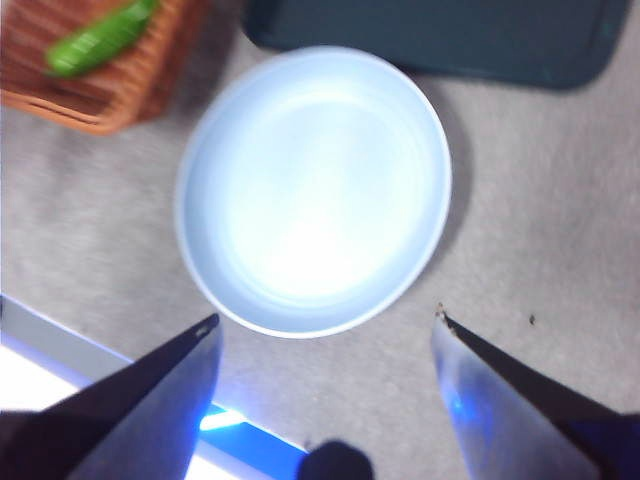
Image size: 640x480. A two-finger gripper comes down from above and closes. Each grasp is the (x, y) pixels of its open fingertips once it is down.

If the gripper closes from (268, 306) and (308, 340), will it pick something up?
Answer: No

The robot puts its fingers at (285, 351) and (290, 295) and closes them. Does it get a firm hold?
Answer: Yes

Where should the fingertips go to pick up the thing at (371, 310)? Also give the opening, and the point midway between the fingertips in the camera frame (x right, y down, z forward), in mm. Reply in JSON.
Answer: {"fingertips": [[364, 110], [395, 61]], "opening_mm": 40, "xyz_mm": [37, -107, 318]}

